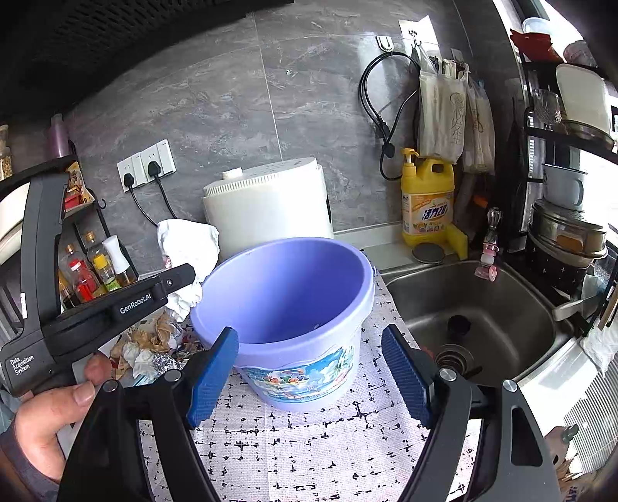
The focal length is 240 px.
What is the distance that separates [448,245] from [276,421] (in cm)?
53.6

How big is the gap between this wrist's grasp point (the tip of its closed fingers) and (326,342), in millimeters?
48

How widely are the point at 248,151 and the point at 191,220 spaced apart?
226mm

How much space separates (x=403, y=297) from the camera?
499 mm

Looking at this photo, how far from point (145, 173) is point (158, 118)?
145mm

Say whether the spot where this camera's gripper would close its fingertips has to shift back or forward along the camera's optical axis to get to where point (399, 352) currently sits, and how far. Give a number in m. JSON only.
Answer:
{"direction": "back", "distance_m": 0.036}

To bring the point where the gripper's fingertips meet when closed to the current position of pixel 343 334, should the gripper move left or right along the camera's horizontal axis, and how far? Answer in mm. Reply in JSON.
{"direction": "right", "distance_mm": 26}

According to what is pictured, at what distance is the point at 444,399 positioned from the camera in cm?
6.2

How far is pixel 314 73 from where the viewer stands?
0.40m

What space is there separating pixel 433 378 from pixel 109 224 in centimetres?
79.0

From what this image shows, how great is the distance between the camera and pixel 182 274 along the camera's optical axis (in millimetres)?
174

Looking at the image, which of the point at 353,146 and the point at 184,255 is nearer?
the point at 184,255

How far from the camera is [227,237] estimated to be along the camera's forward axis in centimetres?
34.9

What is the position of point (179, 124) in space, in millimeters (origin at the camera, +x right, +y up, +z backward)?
(-306, 331, -425)

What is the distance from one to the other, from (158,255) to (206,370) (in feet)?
2.10

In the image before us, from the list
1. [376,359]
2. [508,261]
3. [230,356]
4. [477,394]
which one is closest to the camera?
[477,394]

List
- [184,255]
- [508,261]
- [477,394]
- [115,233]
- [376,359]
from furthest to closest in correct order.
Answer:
[115,233]
[508,261]
[376,359]
[184,255]
[477,394]

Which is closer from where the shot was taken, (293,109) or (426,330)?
(293,109)

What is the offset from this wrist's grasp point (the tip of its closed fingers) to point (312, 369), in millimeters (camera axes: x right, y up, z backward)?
(2, -57, -69)

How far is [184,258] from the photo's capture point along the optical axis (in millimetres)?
189

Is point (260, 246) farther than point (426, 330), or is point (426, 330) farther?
point (426, 330)

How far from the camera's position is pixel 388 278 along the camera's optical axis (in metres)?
0.49

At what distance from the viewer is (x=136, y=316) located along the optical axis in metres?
0.10

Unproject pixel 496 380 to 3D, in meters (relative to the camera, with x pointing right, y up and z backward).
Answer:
(0.400, -0.248, -0.340)

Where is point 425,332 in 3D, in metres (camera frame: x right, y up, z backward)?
(0.280, -0.163, -0.505)

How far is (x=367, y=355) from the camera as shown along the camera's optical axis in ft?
1.07

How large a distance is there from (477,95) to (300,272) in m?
0.60
